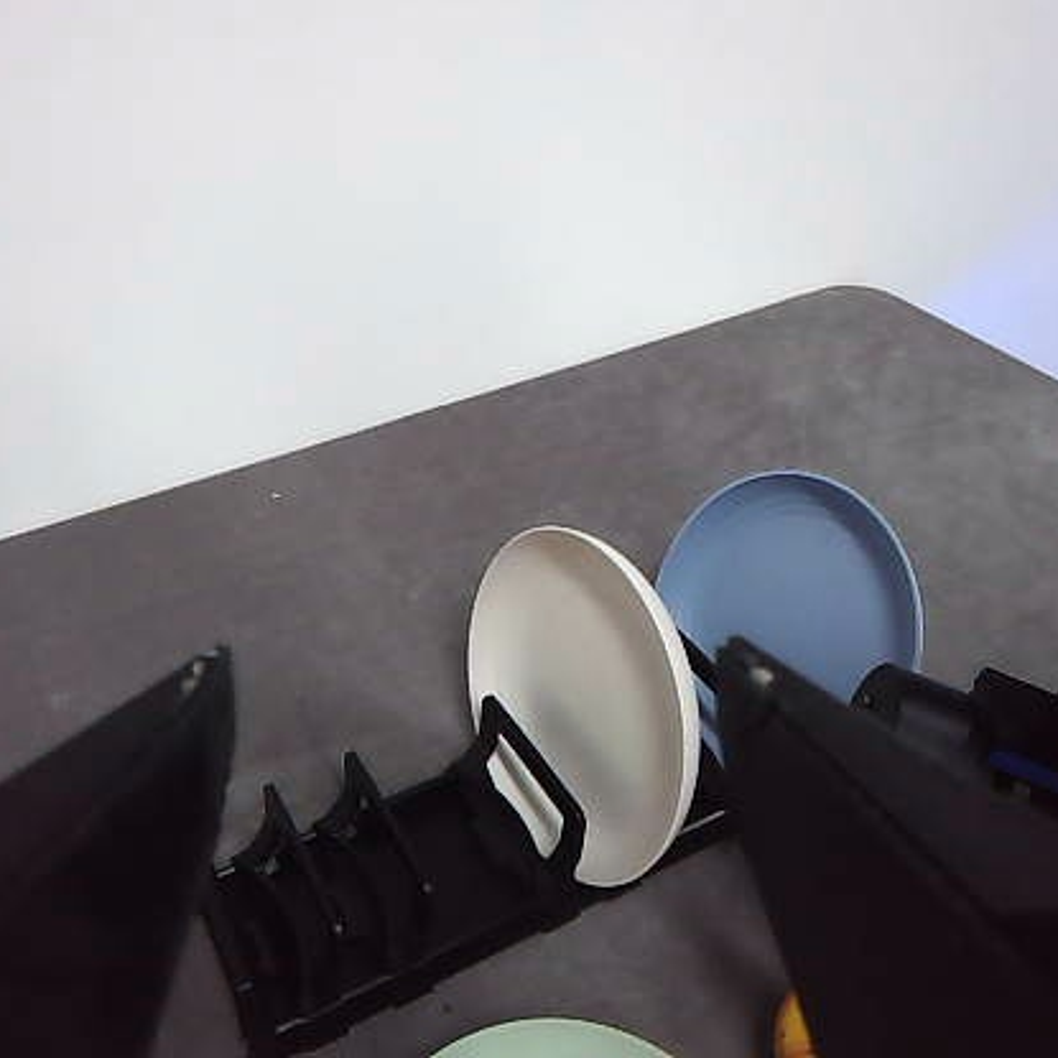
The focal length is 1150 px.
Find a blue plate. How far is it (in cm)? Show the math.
Location: (783, 562)
Opposite edges: (677, 535), (921, 618)
Apparent span = √((921 − 677)² + (618 − 535)²) = 258 px
True span ≈ 16.5 cm
Depth = focal length × true span ÷ apparent span = 1150 × 16.5 ÷ 258 = 73.5 cm
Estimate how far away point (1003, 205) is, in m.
1.352
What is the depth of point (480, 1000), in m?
0.622
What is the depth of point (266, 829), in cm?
66.3
